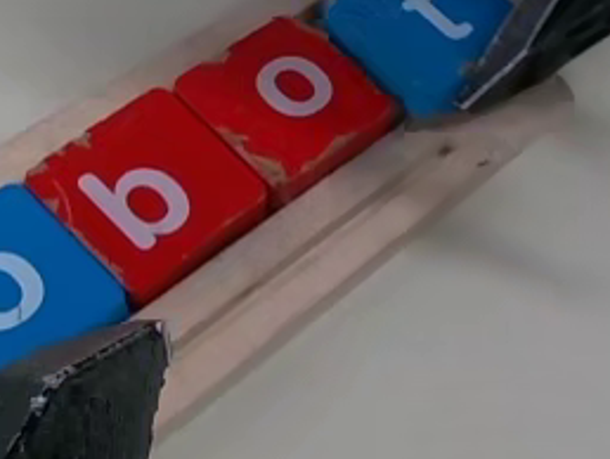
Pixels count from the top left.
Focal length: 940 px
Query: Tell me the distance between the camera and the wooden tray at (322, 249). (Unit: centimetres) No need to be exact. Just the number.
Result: 17
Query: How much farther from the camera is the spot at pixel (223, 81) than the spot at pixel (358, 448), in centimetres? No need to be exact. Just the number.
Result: 3
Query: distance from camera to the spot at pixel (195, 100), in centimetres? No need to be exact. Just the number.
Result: 18
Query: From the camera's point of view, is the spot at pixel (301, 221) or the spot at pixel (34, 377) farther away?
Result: spot at pixel (301, 221)
